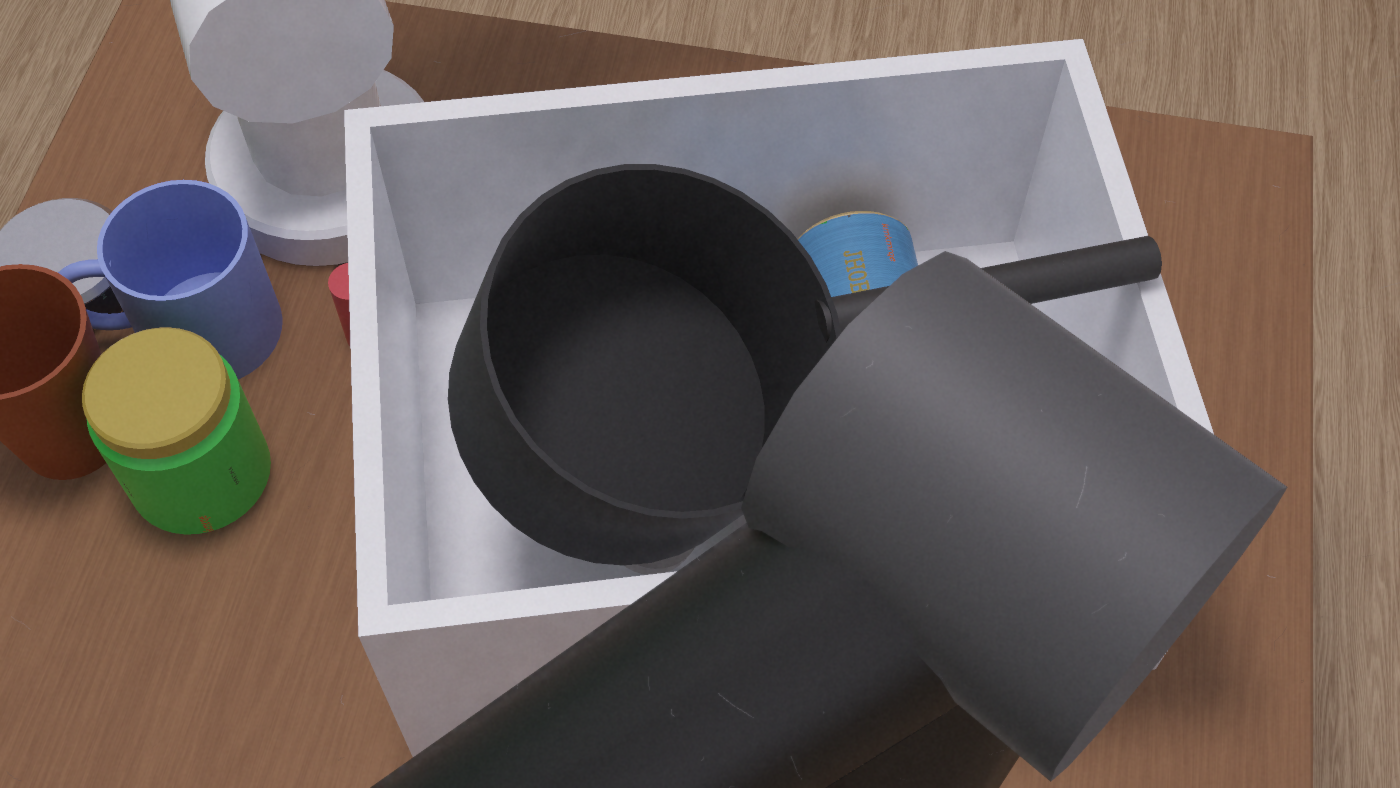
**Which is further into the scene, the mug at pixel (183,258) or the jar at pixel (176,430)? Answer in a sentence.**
The mug is more distant.

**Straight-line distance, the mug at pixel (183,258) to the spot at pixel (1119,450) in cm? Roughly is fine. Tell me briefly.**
Roughly 80 centimeters.

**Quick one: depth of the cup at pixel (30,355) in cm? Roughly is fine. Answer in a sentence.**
It's about 94 centimeters away.

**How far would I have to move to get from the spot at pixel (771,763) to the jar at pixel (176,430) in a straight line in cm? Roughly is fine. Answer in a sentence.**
It comes to 59 centimeters.

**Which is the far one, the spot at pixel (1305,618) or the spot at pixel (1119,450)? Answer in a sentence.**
The spot at pixel (1305,618) is the more distant one.

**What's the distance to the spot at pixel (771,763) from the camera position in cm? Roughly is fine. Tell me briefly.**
Depth: 34 centimeters.

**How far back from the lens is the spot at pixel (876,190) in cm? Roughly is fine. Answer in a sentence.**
The depth is 97 centimeters.

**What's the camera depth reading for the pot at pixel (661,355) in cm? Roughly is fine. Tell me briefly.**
Somewhere near 84 centimeters.

